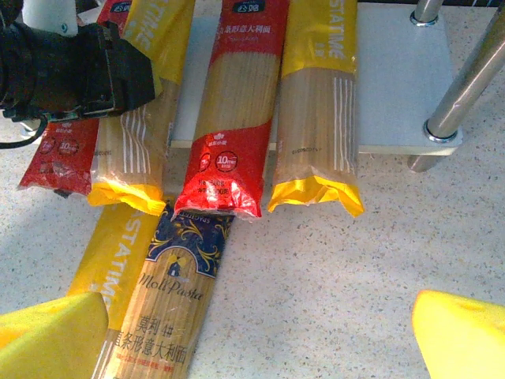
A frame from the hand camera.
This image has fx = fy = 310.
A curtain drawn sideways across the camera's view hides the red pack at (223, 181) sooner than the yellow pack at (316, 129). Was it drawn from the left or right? left
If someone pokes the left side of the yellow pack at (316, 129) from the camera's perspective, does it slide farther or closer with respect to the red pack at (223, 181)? farther
